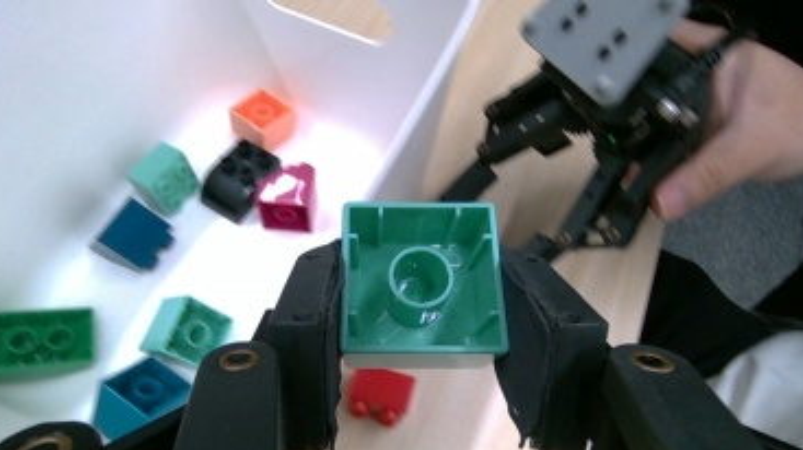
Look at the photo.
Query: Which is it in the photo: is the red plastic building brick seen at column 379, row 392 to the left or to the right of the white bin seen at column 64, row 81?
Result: right
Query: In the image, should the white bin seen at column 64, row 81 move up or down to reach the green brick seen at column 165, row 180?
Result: down
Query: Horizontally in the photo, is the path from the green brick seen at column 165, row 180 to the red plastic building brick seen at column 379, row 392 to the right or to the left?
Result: right
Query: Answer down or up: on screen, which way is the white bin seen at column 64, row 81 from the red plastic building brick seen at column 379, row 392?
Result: up
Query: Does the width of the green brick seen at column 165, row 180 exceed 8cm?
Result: no
